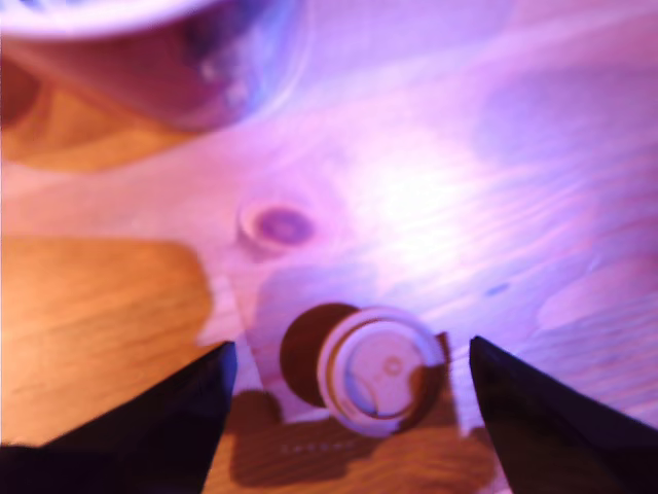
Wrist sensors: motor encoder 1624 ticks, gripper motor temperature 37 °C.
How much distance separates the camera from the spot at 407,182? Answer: 14.3 cm.
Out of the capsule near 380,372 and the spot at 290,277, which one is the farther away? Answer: The spot at 290,277.
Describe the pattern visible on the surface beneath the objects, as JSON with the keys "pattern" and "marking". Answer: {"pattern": "wood grain", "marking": "dark oval knot"}
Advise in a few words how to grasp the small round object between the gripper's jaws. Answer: Grip gently by its sides.
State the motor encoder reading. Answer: 1624 ticks
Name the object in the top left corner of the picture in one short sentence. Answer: It is a cup or similar round container, partly out of view.
